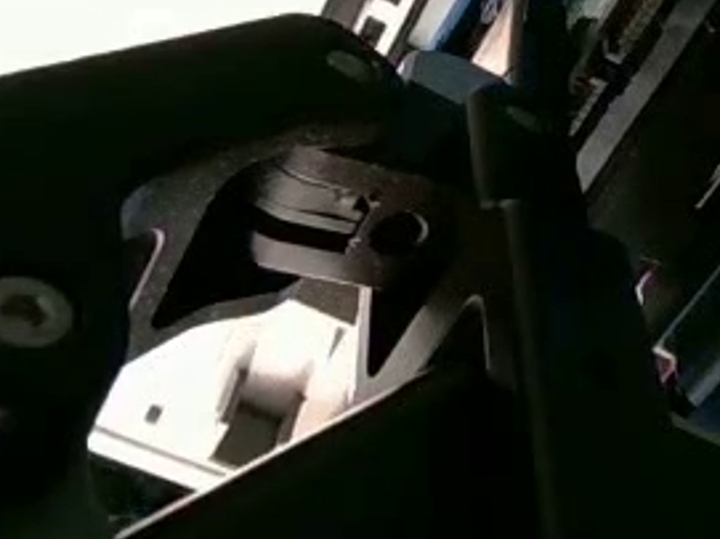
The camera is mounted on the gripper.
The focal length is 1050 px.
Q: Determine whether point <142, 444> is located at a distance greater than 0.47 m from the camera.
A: Yes.
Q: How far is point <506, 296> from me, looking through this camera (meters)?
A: It's about 0.089 m away.
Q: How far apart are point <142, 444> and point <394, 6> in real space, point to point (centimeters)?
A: About 42.8 cm apart.
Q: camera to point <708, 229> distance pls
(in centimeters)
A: 13.3 cm.
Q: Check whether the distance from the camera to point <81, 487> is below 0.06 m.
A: No.
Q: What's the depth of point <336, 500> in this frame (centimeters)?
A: It's 7.4 cm away.
